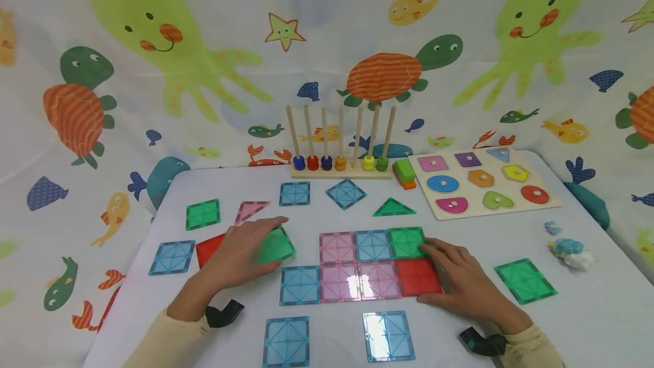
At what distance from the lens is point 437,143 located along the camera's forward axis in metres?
0.64

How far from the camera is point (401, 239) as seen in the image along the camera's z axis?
0.51 meters

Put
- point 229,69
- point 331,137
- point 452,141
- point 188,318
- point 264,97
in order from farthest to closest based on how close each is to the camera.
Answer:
point 452,141, point 331,137, point 264,97, point 229,69, point 188,318

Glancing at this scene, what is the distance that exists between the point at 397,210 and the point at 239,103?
0.43 metres

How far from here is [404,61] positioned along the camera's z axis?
1.464ft

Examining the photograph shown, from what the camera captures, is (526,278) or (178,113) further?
(178,113)

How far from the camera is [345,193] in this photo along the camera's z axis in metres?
0.60

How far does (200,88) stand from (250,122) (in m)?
0.12

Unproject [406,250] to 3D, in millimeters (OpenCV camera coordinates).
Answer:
(154, 151, 497)

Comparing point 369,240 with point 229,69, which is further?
point 369,240

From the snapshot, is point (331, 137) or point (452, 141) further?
point (452, 141)

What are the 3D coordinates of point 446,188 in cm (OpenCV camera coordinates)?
(28.2, 1.1, 59.0)

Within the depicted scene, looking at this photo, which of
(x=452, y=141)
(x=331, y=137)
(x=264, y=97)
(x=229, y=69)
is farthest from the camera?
(x=452, y=141)

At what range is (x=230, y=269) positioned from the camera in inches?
14.13

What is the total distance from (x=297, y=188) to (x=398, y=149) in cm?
29.6

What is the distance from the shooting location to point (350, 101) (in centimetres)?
51.0

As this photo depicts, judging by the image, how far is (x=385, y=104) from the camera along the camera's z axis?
530mm

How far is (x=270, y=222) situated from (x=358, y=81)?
34.7 cm

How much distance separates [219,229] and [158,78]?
0.35 metres

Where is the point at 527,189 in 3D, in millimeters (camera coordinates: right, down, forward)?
(469, 12, 577)

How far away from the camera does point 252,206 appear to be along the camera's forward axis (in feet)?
1.89

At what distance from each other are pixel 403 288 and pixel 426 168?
1.129ft

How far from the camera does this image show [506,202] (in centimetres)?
55.3
